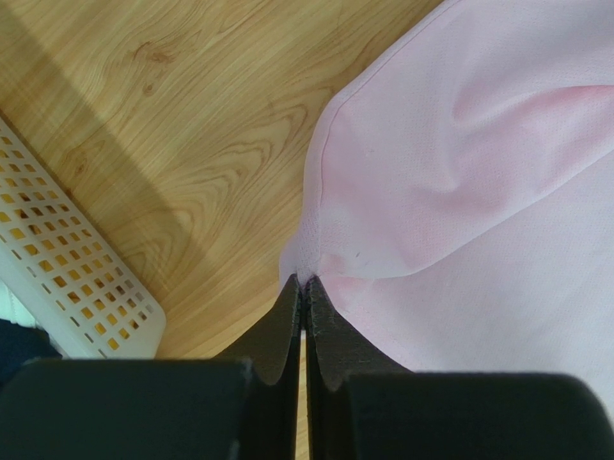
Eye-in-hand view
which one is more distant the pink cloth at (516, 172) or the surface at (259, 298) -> the surface at (259, 298)
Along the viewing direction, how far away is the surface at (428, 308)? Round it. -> 26 centimeters
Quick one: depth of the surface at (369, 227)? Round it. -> 23 centimeters
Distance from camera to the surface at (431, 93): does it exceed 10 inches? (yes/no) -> no
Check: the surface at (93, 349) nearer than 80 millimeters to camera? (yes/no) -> no
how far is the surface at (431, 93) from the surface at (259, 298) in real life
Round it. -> 16 centimeters
